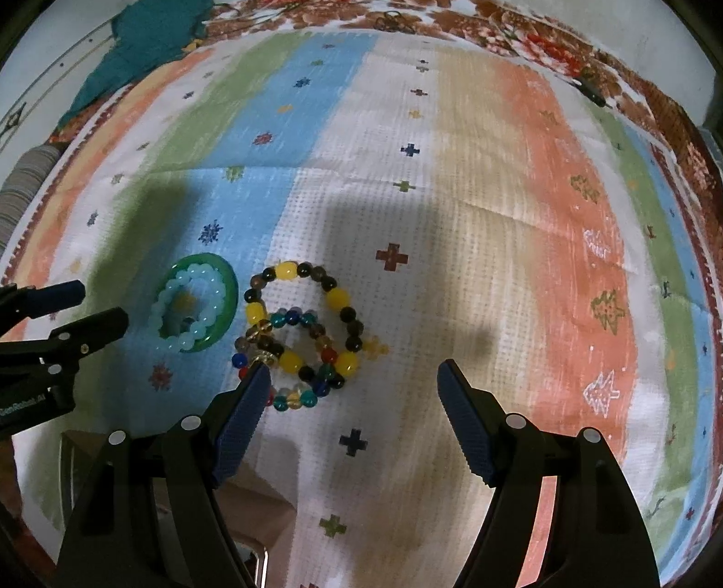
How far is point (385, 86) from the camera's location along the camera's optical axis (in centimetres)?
26.2

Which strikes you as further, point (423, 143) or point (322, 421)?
point (423, 143)

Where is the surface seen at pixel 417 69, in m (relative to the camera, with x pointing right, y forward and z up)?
(0.075, 0.282, 0.295)

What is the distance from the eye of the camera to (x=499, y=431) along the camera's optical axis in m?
0.071

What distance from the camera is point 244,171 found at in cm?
21.2

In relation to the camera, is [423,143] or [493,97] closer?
[423,143]

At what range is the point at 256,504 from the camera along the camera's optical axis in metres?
0.121

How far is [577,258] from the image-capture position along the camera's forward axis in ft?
0.603

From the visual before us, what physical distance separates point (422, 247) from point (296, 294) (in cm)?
8.7

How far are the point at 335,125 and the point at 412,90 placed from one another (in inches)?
4.44

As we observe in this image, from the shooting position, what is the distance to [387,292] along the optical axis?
6.79 inches

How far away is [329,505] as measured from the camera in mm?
129

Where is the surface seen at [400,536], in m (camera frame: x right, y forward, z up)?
(0.023, 0.119, -0.140)

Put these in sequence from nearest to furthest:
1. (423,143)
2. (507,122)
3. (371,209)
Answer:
(371,209)
(423,143)
(507,122)

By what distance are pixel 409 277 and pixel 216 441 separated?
0.141 m

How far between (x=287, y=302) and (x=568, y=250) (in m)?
0.220

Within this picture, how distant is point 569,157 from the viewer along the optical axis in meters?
0.230

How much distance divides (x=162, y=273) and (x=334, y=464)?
0.611ft

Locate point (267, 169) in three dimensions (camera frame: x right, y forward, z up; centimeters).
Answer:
(-7.8, 21.2, 10.4)

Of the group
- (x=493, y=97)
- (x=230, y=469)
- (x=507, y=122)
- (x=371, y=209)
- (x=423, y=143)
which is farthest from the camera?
(x=493, y=97)

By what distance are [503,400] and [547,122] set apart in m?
0.339

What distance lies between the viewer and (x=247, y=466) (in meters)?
0.139

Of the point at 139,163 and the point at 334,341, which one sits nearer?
the point at 334,341
